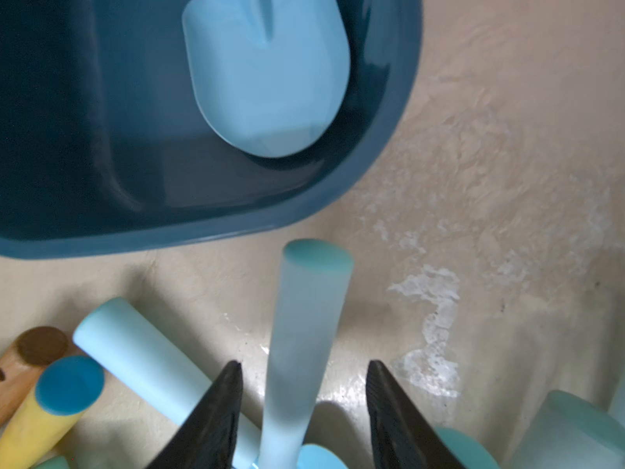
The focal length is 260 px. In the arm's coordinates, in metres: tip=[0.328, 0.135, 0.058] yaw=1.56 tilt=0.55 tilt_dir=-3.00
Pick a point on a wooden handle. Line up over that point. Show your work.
Wooden handle: at (39, 347)
Spot straight below the gripper: (306, 378)
Gap right in the picture ≈ -0.134 m
Gap up in the picture ≈ -0.001 m
Picture right, in the arm's axes = (cos(yaw), sin(yaw)) = (cos(1.56), sin(1.56)) = (0.011, 1.000)
Picture up, in the arm's axes = (-sin(yaw), cos(yaw)) = (-1.000, 0.011)
Move = gap right * picture right + gap up * picture up = -0.134 * (0.011, 1.000) + (-0.001) * (-1.000, 0.011) = (0.000, -0.134) m
New position = tip + move = (0.328, 0.135) + (0.000, -0.134) = (0.328, 0.001) m
Length of the move = sqrt(0.000^2 + (-0.134)^2) = 0.134 m
Lined up to begin with (within 0.02 m)? 0.134 >= 0.02, so no
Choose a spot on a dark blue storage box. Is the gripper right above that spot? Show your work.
Dark blue storage box: at (83, 160)
Spot straight below the gripper: (306, 378)
Gap right in the picture ≈ -0.115 m
Gap up in the picture ≈ 0.086 m
Picture right, in the arm's axes = (cos(yaw), sin(yaw)) = (cos(1.56), sin(1.56)) = (0.011, 1.000)
Picture up, in the arm's axes = (-sin(yaw), cos(yaw)) = (-1.000, 0.011)
Move = gap right * picture right + gap up * picture up = -0.115 * (0.011, 1.000) + 0.086 * (-1.000, 0.011) = (-0.087, -0.114) m
New position = tip + move = (0.328, 0.135) + (-0.087, -0.114) = (0.241, 0.021) m
Length of the move = sqrt((-0.087)^2 + (-0.114)^2) = 0.143 m
Lined up (within 0.02 m)? 0.143 >= 0.02, so no
